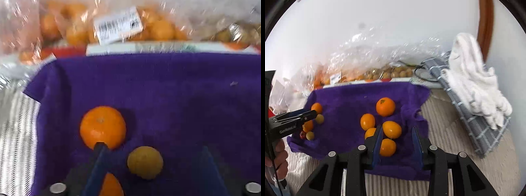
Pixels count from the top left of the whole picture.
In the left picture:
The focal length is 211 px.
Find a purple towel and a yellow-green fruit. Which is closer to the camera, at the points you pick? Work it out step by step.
Purple towel: at (193, 96), depth ≈ 22.7 cm
Yellow-green fruit: at (144, 162), depth ≈ 15.7 cm
Depths: 15.7 < 22.7
Closer: yellow-green fruit
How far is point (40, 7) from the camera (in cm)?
21.3
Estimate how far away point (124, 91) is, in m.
0.214
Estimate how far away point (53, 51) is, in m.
0.212
